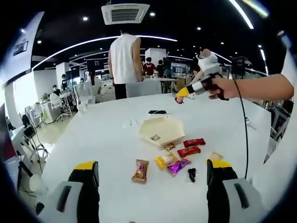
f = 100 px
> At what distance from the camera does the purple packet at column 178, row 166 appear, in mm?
269 mm
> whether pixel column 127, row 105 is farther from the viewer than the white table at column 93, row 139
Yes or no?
yes
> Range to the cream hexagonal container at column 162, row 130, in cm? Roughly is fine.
48 cm
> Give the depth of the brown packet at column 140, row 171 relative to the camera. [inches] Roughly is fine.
10 in
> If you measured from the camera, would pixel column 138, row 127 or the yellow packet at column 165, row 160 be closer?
the yellow packet at column 165, row 160
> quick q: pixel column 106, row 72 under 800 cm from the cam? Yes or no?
yes
